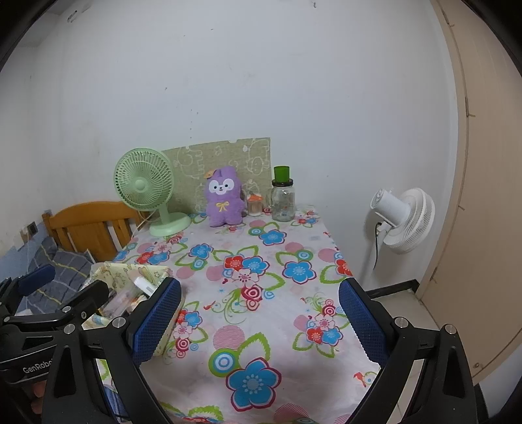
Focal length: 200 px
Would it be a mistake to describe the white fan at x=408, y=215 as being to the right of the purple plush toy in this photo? no
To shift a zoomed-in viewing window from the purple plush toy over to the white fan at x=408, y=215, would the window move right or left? right
